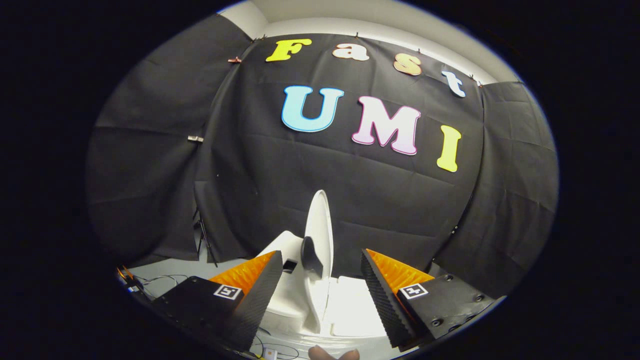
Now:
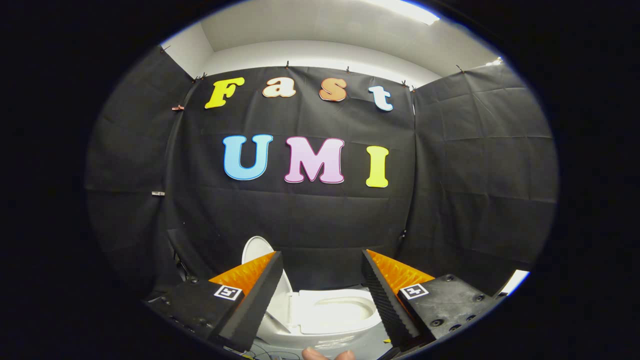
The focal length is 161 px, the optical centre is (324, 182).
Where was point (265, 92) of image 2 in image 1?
[335, 53]
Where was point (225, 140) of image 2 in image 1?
[287, 89]
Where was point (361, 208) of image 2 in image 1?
[426, 188]
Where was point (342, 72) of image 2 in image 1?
[414, 52]
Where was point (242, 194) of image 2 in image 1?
[298, 147]
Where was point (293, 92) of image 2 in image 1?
[366, 57]
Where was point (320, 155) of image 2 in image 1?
[394, 120]
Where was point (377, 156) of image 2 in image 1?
[450, 137]
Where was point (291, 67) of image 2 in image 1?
[361, 38]
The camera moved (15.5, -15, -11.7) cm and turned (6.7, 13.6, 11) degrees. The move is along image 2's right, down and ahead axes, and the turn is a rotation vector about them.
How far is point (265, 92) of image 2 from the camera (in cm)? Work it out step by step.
In image 1: (335, 53)
Lens distortion: too large to triangulate
Depth ≈ 94.9 cm
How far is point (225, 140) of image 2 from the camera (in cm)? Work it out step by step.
In image 1: (287, 89)
Lens distortion: too large to triangulate
Depth ≈ 90.9 cm
